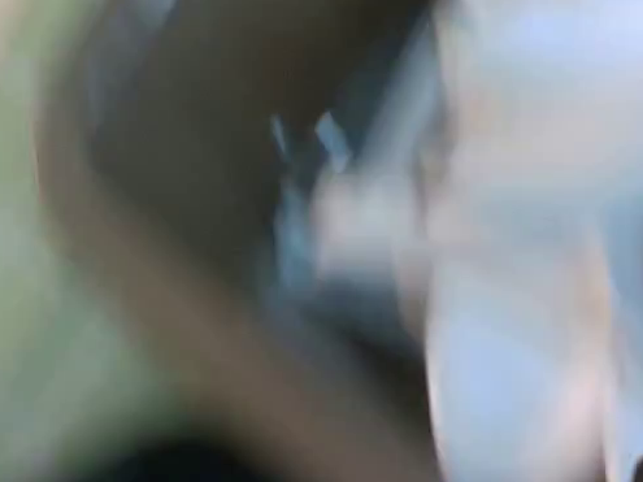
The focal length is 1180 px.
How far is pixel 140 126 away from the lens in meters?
0.272

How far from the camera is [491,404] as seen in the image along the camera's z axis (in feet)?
0.827

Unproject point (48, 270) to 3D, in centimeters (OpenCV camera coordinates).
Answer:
(-8.6, 0.9, 36.9)

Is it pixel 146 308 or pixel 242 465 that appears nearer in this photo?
pixel 146 308

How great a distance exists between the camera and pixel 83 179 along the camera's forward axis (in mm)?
266

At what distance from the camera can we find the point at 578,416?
9.71 inches

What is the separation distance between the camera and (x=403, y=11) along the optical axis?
324 millimetres

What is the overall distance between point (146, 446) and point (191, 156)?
0.100 metres

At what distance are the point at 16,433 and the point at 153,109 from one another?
0.132 m

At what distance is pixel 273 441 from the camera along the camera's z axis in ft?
0.853

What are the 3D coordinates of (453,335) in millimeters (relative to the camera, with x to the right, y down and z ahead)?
(29, 21, 260)

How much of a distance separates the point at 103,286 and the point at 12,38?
0.539 feet

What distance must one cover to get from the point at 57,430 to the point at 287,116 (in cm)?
12.2

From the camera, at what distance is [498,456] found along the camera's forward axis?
0.249 m

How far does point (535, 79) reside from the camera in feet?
0.841

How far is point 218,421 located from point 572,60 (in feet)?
0.493

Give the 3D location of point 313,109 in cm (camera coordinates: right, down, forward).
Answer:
(-0.2, -3.5, 31.5)

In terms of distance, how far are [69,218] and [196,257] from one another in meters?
0.037

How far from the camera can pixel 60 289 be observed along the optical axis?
1.199 ft
